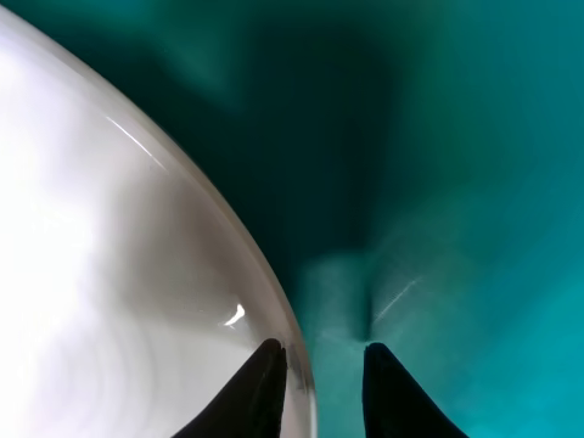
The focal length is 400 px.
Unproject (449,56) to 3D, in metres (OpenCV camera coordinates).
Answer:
(0.031, -0.032, 0.074)

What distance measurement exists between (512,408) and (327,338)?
0.061 m

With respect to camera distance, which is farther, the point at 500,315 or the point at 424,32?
the point at 500,315

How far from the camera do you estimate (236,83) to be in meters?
0.080

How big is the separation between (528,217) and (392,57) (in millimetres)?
48

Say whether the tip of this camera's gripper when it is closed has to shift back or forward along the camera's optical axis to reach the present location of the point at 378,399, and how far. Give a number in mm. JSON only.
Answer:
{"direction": "back", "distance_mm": 21}

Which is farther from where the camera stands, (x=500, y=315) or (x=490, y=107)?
(x=500, y=315)

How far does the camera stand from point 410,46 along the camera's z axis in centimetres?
7.4

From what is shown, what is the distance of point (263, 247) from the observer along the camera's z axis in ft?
0.309

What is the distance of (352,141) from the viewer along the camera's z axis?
0.083 metres

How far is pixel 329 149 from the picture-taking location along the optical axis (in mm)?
84

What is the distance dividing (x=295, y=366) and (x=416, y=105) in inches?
2.66

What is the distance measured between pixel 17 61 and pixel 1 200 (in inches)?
1.10

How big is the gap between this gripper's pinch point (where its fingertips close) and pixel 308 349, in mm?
12

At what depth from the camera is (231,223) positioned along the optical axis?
86 mm

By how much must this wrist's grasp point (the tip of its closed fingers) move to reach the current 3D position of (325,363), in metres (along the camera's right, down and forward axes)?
(0.002, 0.005, 0.013)

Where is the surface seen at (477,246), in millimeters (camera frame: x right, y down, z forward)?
(44, 7, 90)

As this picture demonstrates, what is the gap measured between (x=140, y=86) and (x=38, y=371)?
75mm

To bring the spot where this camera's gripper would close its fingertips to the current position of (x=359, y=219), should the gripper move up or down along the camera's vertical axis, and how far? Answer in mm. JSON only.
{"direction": "up", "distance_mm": 34}

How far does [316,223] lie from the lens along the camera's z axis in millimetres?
91

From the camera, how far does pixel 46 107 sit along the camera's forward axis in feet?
0.254

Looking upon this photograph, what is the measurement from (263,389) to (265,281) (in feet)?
0.084

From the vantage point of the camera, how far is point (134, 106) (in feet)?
0.258

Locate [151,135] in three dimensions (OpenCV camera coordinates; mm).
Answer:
(-27, -16, 80)

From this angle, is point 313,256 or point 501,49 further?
point 313,256
